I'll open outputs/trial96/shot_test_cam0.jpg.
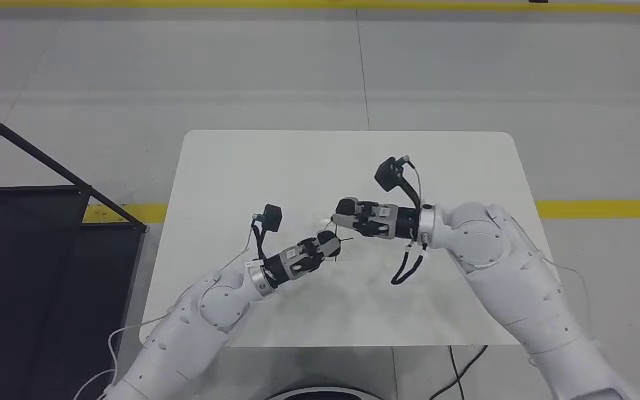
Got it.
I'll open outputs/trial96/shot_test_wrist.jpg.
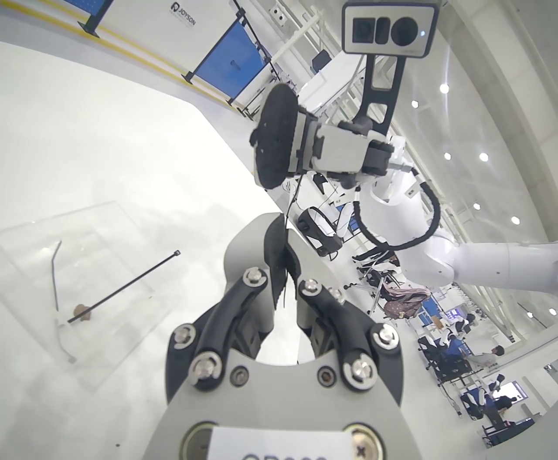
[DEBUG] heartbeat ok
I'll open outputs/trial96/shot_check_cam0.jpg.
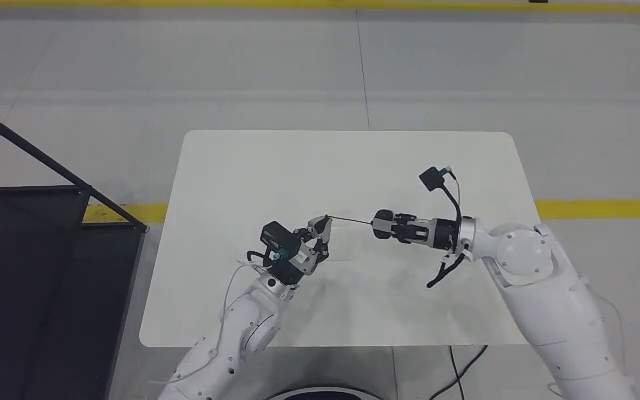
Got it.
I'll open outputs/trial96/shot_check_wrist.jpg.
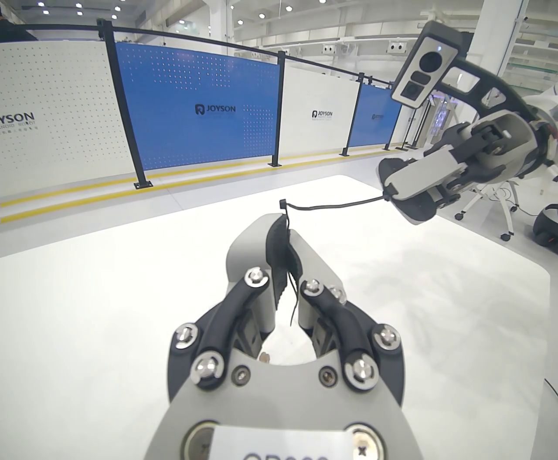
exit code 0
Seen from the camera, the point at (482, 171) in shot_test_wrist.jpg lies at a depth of 3.94 m.
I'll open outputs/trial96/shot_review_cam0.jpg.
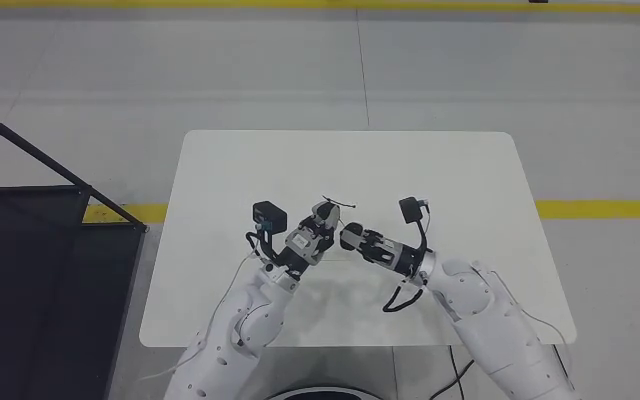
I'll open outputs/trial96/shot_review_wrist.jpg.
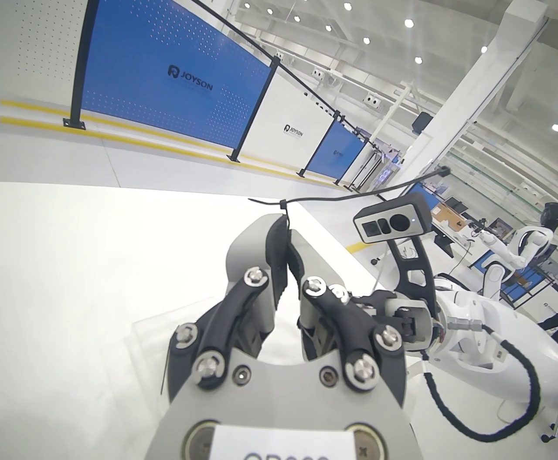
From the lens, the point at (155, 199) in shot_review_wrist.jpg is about 0.40 m away.
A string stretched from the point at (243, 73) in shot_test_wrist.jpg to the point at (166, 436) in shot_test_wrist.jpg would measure 4.17 m.
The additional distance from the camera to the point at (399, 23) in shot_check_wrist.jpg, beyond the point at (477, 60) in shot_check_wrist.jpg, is 0.91 m.
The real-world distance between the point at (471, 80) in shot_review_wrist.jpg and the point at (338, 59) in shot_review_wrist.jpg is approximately 2.96 m.
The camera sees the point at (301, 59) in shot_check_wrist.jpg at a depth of 2.12 m.
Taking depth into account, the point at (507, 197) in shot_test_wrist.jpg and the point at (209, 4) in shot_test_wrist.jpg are 5.78 m apart.
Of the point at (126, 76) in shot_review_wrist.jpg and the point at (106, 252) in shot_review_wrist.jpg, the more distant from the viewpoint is the point at (126, 76) in shot_review_wrist.jpg.
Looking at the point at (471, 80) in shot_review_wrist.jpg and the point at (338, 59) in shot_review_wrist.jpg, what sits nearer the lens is the point at (471, 80) in shot_review_wrist.jpg.
